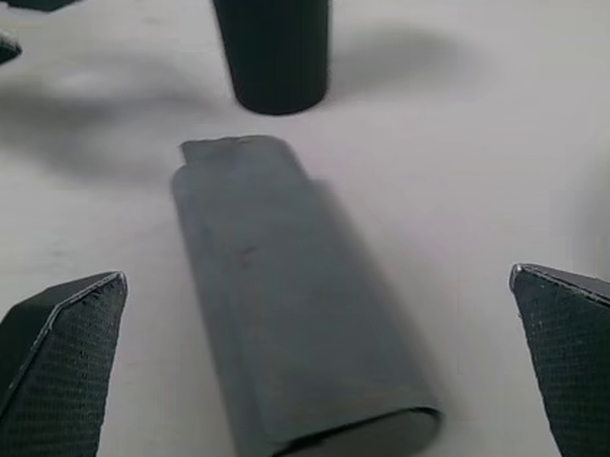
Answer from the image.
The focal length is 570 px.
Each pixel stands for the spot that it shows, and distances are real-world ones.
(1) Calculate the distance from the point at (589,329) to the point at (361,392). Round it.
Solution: roughly 3 in
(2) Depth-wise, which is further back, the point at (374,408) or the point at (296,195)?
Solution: the point at (296,195)
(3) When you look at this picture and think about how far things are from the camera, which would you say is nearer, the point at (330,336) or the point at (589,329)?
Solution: the point at (589,329)
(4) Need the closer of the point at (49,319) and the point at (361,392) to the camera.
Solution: the point at (49,319)
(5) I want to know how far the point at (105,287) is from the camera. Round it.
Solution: roughly 4 in
